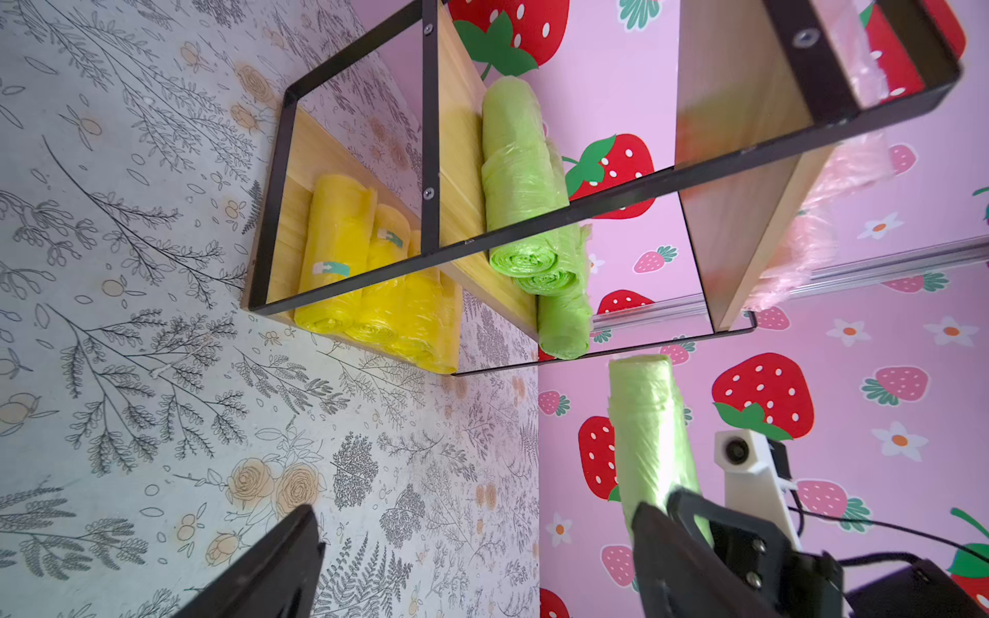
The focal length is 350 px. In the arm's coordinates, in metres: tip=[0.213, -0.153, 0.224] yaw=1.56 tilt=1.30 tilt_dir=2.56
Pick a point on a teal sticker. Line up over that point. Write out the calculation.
Teal sticker: at (324, 267)
Where the gripper would land: (118, 514)
Gap right in the image ≈ 0.047 m
Gap up in the image ≈ 0.163 m
Image right, in the arm's axes = (cos(yaw), sin(yaw)) = (cos(1.56), sin(1.56)) = (0.011, 1.000)
Image up, in the arm's axes = (-sin(yaw), cos(yaw)) = (-1.000, 0.011)
Move = gap right × image right + gap up × image up = 0.047 × (0.011, 1.000) + 0.163 × (-1.000, 0.011) = (-0.162, 0.049) m
Target = tip + move = (0.213, -0.153) + (-0.162, 0.049) = (0.051, -0.104) m
Length of the move = √((-0.162)² + 0.049²) = 0.169 m
Lined up already (within 0.02 m)? 0.169 ≥ 0.02, so no
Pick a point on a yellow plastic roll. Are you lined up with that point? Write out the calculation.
Yellow plastic roll: at (341, 211)
Where the gripper would land: (118, 514)
Gap right in the image ≈ 0.047 m
Gap up in the image ≈ 0.214 m
Image right, in the arm's axes = (cos(yaw), sin(yaw)) = (cos(1.56), sin(1.56)) = (0.011, 1.000)
Image up, in the arm's axes = (-sin(yaw), cos(yaw)) = (-1.000, 0.011)
Move = gap right × image right + gap up × image up = 0.047 × (0.011, 1.000) + 0.214 × (-1.000, 0.011) = (-0.213, 0.049) m
Target = tip + move = (0.213, -0.153) + (-0.213, 0.049) = (0.000, -0.104) m
Length of the move = √((-0.213)² + 0.049²) = 0.219 m
Lined up (within 0.02 m)? 0.219 ≥ 0.02, so no
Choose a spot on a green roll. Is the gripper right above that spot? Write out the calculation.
Green roll: at (654, 458)
Where the gripper would land: (118, 514)
Gap right in the image ≈ 0.172 m
Gap up in the image ≈ 0.030 m
Image right, in the arm's axes = (cos(yaw), sin(yaw)) = (cos(1.56), sin(1.56)) = (0.011, 1.000)
Image up, in the arm's axes = (-sin(yaw), cos(yaw)) = (-1.000, 0.011)
Move = gap right × image right + gap up × image up = 0.172 × (0.011, 1.000) + 0.030 × (-1.000, 0.011) = (-0.028, 0.172) m
Target = tip + move = (0.213, -0.153) + (-0.028, 0.172) = (0.185, 0.019) m
Length of the move = √((-0.028)² + 0.172²) = 0.174 m
Lined up (within 0.02 m)? 0.174 ≥ 0.02, so no
